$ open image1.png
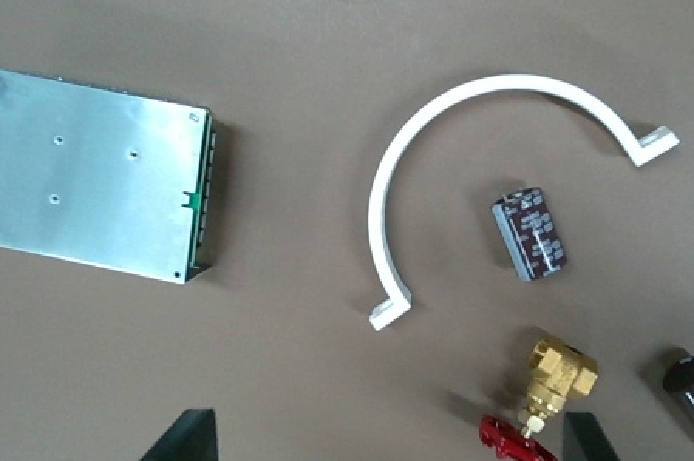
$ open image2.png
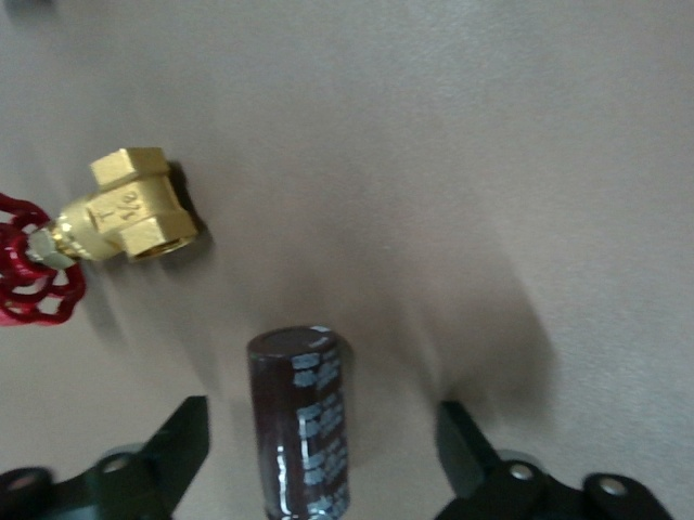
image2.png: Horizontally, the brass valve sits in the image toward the left.
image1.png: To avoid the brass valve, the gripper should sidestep left.
